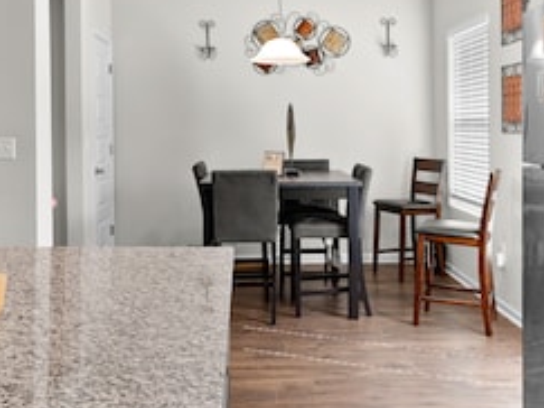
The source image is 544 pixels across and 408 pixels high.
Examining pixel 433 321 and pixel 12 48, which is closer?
pixel 12 48

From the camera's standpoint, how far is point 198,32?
5.99 meters

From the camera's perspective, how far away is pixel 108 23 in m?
5.86

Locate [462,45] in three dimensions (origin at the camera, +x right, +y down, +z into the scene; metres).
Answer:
(1.44, -1.21, 5.48)

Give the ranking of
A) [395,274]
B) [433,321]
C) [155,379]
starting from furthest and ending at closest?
1. [395,274]
2. [433,321]
3. [155,379]

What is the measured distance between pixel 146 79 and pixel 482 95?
2.71 metres

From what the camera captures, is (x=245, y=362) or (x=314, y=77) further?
(x=314, y=77)

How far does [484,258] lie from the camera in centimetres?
434

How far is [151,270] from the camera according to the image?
66.9 inches

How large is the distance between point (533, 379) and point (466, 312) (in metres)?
2.42

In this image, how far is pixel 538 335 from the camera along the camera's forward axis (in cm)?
236

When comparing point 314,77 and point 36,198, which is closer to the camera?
point 36,198

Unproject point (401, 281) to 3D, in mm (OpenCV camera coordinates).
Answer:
(970, 563, 5636)

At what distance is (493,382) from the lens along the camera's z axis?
3.54 metres

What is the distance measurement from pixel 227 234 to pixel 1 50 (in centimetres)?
174

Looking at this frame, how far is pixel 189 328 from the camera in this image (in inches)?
48.4

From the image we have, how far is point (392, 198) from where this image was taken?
624 centimetres

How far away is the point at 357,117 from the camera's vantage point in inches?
242

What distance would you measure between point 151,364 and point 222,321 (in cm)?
26

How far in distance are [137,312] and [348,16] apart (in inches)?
202

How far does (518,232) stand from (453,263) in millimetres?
1427

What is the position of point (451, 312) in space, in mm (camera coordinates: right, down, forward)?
(1133, 674, 4799)

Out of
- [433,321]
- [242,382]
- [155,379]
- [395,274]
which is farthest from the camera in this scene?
[395,274]
